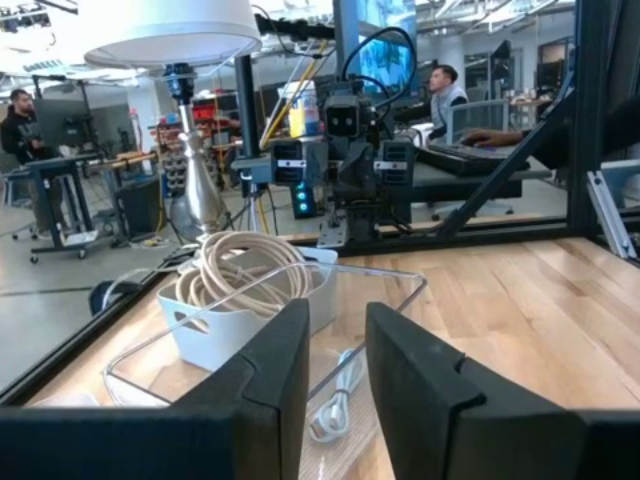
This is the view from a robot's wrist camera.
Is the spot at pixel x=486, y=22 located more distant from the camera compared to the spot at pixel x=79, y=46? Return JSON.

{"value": true}

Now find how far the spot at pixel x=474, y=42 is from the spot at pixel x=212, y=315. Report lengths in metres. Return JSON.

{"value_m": 4.49}

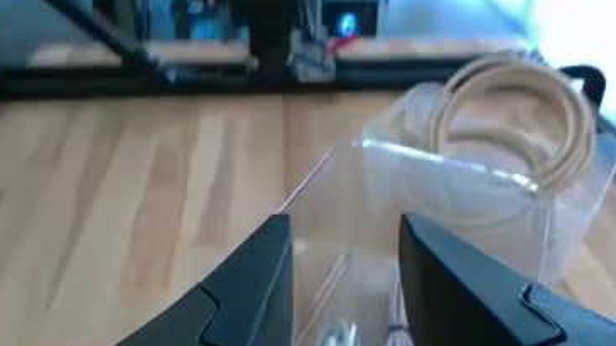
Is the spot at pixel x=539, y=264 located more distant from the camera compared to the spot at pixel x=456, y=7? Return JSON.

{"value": false}

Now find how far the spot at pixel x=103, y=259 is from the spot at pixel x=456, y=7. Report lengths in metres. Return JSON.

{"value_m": 3.38}

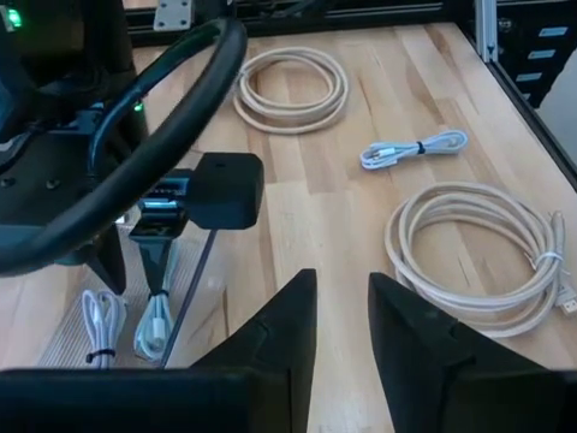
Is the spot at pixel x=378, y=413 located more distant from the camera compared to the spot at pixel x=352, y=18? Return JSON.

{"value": false}

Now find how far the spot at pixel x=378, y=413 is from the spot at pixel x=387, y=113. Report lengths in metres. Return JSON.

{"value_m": 0.33}

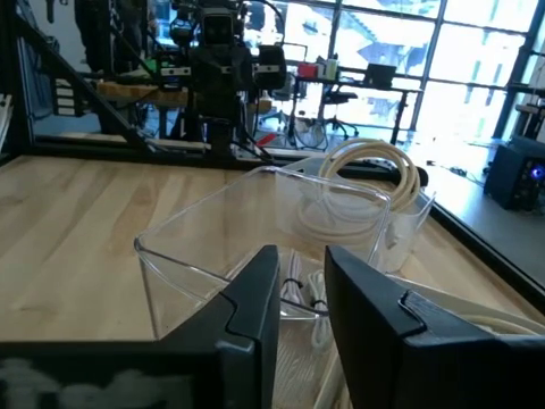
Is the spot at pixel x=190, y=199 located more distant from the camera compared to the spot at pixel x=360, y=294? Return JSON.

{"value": true}

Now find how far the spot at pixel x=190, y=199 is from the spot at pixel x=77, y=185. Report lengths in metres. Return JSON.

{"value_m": 0.17}

